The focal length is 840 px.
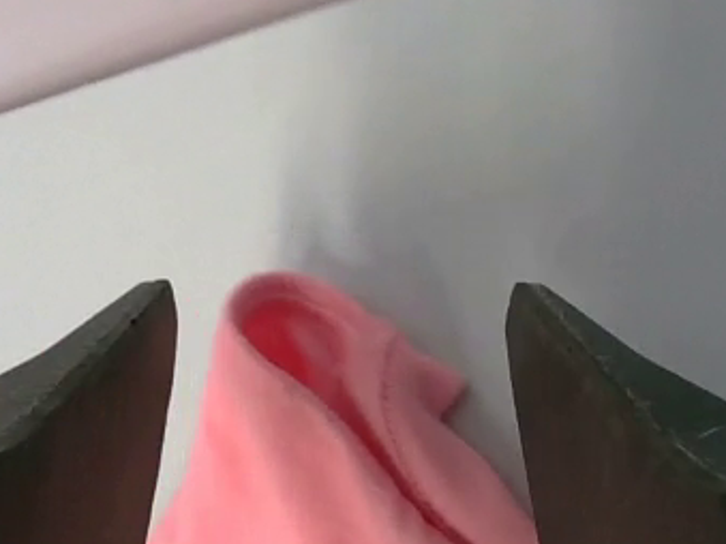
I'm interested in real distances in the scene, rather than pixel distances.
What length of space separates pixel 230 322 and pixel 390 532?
0.06 metres

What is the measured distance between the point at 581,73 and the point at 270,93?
7.9 centimetres

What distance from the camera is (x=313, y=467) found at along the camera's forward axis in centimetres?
18.1

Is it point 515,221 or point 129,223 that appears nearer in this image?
point 515,221

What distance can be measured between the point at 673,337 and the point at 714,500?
0.08 m

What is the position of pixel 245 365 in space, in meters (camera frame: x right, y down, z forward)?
(-0.028, 0.022, 0.195)

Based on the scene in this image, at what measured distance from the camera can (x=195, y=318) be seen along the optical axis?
0.696 feet

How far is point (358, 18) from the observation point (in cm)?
19.4

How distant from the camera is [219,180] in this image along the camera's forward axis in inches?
8.41

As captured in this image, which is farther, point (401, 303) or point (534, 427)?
point (401, 303)

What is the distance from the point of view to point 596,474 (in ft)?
0.32

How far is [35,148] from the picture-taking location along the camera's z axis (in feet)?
0.85

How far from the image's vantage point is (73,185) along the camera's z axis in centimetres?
24.8

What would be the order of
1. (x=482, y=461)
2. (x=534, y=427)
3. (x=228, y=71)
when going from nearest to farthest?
(x=534, y=427)
(x=482, y=461)
(x=228, y=71)

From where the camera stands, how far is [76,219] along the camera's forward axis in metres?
0.25

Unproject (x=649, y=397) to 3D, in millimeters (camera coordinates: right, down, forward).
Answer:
(32, 14, 93)

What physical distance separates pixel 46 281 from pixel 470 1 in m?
0.15

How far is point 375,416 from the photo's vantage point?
17.5 centimetres

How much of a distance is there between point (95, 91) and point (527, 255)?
0.15 metres

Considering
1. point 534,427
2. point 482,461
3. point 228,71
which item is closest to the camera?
point 534,427

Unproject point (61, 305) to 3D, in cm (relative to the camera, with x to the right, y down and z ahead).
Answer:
(-8.9, 1.0, 24.5)

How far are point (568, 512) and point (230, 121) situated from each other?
0.14 meters

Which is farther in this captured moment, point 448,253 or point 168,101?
point 168,101
